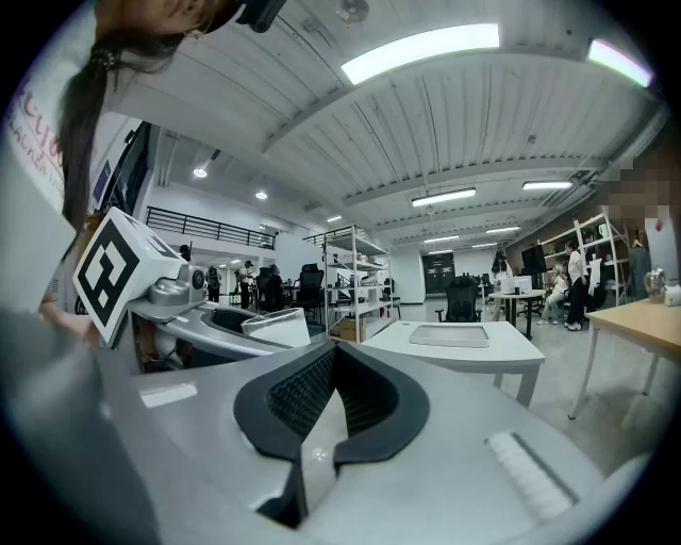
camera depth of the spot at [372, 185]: 2.44 m
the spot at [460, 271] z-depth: 4.91 m
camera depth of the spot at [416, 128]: 1.28 m
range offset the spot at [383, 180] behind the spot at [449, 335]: 1.70 m
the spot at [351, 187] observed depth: 2.49 m
